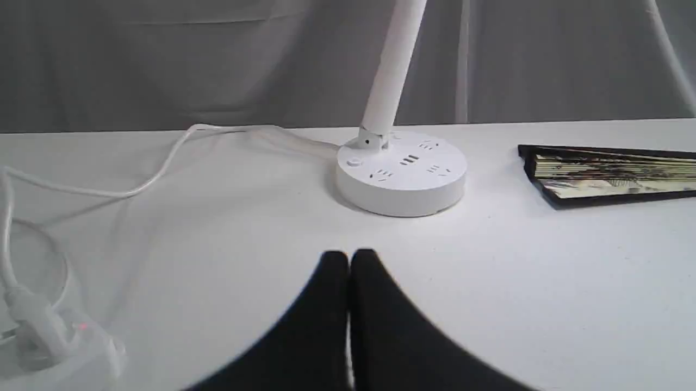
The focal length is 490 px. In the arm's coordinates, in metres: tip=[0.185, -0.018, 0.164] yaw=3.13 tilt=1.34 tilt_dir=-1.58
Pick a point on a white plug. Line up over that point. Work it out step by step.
White plug: at (37, 332)
Going straight down, the gripper lands: below the image
Error right in the image ≈ -0.179 m
Error up in the image ≈ 0.106 m
Image right, in the arm's axes = (cos(yaw), sin(yaw)) = (cos(3.13), sin(3.13)) = (-1.000, 0.012)
Image up, in the arm's axes = (-sin(yaw), cos(yaw)) = (-0.012, -1.000)
Move = error right · image right + error up · image up = -0.179 · (-1.000, 0.012) + 0.106 · (-0.012, -1.000) = (0.178, -0.108) m
New position = tip + move = (0.185, -0.018) + (0.178, -0.108) = (0.363, -0.126) m
Length of the move = √(0.178² + (-0.108)²) = 0.208 m
Lined up before the move (within 0.02 m)? 0.208 ≥ 0.02, so no
